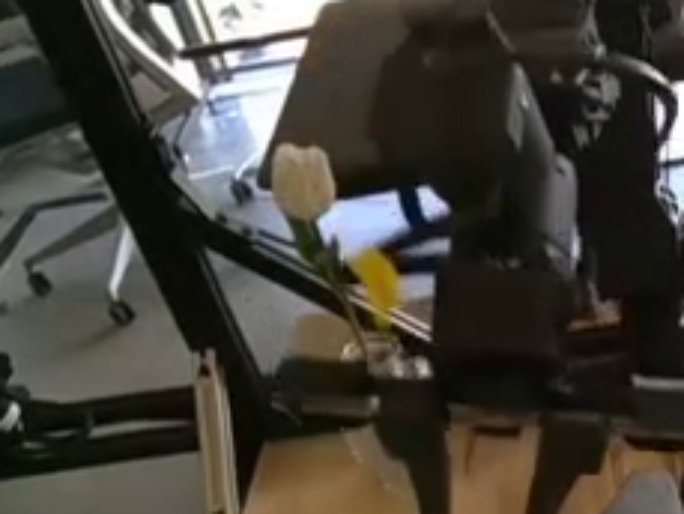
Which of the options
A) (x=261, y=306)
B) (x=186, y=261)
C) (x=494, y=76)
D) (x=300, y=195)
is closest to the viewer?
(x=494, y=76)

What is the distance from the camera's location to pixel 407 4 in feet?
5.16

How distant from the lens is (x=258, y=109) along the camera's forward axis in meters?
3.69

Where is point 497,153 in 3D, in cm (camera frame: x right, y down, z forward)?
(6.0, -4.0, 37.9)

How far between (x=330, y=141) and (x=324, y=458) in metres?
0.49

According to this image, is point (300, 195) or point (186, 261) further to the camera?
point (186, 261)

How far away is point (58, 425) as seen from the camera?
976 mm

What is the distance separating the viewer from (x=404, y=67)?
405 millimetres

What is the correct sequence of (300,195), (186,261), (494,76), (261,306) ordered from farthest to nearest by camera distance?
1. (261,306)
2. (186,261)
3. (300,195)
4. (494,76)

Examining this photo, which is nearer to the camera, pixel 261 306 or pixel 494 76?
pixel 494 76

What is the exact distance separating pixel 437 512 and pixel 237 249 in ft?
1.36

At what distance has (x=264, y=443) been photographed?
0.89 m

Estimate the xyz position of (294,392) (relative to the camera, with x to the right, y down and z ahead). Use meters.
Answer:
(-0.018, 0.057, 0.421)

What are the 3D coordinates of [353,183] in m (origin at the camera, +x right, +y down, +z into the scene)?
(0.020, -0.084, 1.177)

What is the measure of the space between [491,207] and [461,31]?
72 mm

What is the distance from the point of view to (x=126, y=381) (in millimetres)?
2586

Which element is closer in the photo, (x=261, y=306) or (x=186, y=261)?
(x=186, y=261)

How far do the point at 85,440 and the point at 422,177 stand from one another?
651 mm

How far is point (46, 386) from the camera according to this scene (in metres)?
2.68

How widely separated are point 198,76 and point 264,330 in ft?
9.50

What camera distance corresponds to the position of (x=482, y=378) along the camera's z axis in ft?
1.33

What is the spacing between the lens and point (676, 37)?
1.05 meters

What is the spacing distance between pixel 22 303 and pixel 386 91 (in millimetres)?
2833
